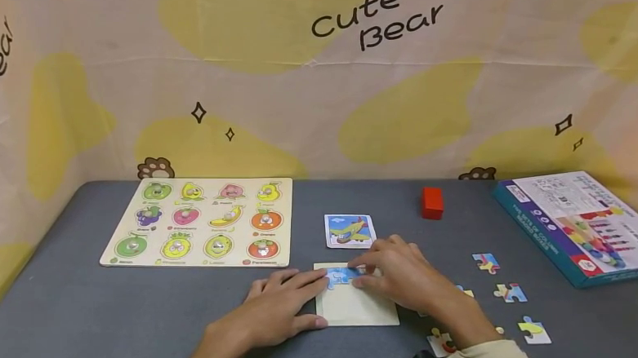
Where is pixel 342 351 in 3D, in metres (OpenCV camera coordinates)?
(0.029, 0.246, 0.502)

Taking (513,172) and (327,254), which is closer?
(327,254)

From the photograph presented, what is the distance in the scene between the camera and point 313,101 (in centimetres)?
65.0

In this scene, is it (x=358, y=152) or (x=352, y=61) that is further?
(x=358, y=152)

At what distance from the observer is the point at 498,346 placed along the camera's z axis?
431 mm

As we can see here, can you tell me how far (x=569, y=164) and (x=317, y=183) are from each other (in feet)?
1.563

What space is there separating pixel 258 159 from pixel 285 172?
0.061 meters

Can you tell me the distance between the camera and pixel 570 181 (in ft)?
2.412

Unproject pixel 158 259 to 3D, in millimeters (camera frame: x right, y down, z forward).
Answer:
(-258, 143, 601)

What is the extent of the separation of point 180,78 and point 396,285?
0.474 metres

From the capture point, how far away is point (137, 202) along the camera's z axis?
2.304 ft

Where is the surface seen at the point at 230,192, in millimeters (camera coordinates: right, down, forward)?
(-172, 29, 731)

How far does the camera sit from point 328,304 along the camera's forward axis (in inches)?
21.95

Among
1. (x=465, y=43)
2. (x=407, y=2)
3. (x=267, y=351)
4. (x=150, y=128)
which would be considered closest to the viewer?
(x=267, y=351)

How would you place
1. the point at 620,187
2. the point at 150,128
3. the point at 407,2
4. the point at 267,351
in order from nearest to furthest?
the point at 267,351 < the point at 407,2 < the point at 150,128 < the point at 620,187

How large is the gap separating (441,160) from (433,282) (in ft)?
1.152

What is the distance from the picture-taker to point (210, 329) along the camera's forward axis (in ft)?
1.398

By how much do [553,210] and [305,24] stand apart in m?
0.522

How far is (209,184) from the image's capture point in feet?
2.459

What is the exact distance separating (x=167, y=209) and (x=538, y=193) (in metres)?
0.662

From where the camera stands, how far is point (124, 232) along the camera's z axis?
64.1 centimetres

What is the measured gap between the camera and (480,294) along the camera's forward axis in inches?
22.86
